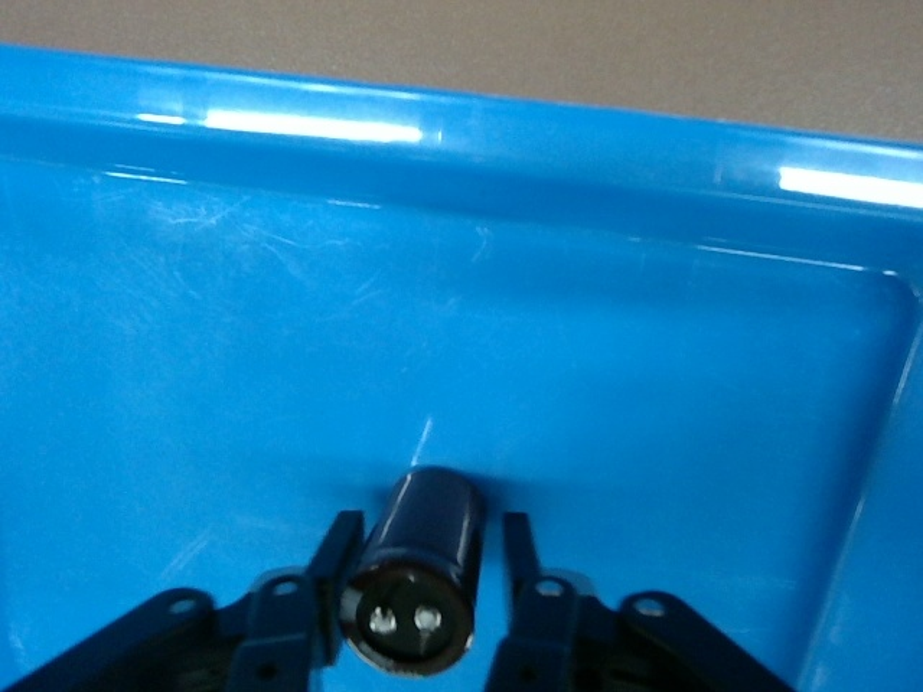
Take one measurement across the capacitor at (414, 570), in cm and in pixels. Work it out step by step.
Real span ≈ 2.7 cm
Edge pixels: (355, 564), (477, 577)
Span in pixels = √((477 - 355)² + (577 - 564)²) = 123 px
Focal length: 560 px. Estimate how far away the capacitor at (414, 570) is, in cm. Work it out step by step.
Depth = focal length × real span / span in pixels = 560 × 2.7 / 123 = 12.3 cm
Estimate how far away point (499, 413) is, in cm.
15.5
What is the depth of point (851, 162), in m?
0.105
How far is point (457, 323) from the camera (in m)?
0.149
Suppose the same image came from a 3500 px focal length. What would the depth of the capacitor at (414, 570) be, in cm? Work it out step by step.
Depth = focal length × real span / span in pixels = 3500 × 2.7 / 123 = 76.8 cm
